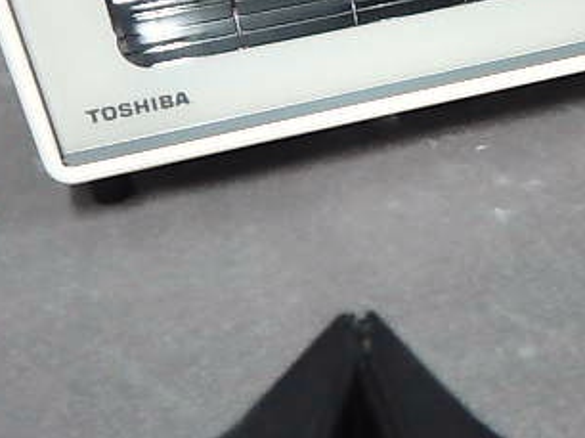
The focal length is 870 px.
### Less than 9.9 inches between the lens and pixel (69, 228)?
No

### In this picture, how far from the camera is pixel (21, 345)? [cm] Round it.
34 centimeters

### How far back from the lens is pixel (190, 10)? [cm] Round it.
35 centimeters

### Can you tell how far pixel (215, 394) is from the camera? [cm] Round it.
30 centimeters

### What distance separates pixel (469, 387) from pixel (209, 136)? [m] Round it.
0.16 meters

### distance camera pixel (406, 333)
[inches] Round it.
12 inches

